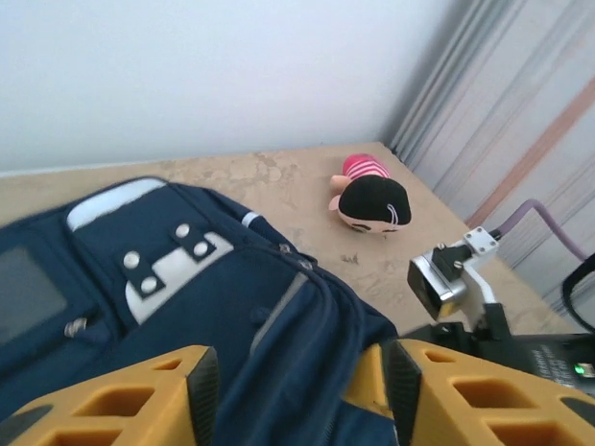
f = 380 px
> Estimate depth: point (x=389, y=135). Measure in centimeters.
I'd say 91.1 centimeters.
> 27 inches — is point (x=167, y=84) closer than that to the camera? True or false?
True.
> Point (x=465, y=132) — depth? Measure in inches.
It's about 30.9 inches away.
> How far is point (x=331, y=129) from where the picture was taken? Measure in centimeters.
Around 78.4 centimeters.
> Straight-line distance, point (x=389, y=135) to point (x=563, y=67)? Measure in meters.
Estimated: 0.365 meters.
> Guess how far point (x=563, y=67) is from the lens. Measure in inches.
It's roughly 24.8 inches from the lens.
